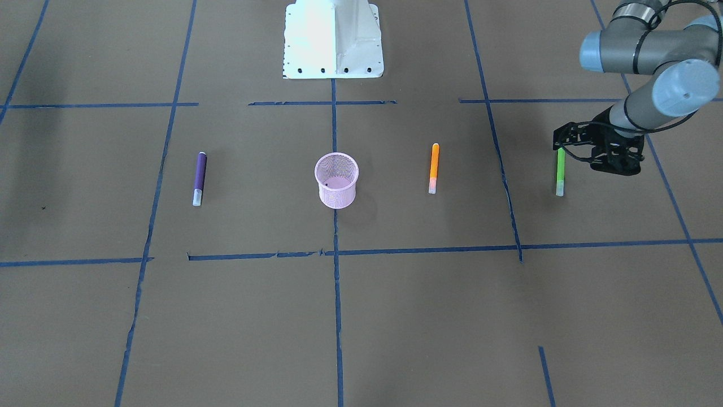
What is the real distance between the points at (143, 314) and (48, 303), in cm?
19.2
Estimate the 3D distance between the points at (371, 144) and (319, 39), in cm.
31.4
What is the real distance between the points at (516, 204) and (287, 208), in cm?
52.6
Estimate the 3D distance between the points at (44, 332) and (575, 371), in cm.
102.7
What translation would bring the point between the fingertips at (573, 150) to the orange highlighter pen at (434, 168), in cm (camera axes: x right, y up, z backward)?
-31.4, -4.1, -2.3
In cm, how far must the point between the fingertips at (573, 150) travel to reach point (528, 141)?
10.9
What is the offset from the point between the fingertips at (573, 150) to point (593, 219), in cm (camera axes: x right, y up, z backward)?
4.3, -15.8, 0.6
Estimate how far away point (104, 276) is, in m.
0.791
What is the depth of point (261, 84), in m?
1.012
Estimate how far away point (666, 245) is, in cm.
87.9
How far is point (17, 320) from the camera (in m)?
0.752
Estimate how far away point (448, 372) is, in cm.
75.0
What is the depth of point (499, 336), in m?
0.778
